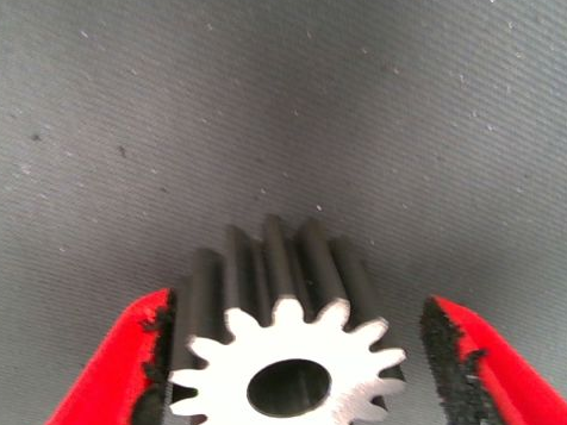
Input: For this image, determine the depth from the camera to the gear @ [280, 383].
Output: Around 0.091 m
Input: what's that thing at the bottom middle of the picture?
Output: a metal gear
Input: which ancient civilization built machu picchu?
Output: the inca
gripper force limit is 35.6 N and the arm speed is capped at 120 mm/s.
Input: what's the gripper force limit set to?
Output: 35.6 N
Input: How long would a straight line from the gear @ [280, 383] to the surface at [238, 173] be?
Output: Around 0.042 m
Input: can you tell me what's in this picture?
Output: a small toothed metal gear with a hole through its middle sits on a dark ribbed surface, between two red and black gripper fingertips.
